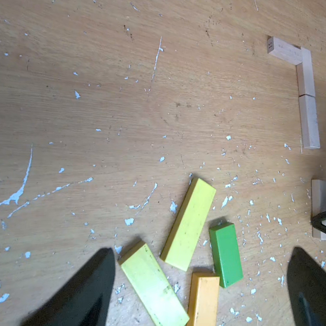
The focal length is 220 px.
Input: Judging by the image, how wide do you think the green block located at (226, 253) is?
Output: 33 mm
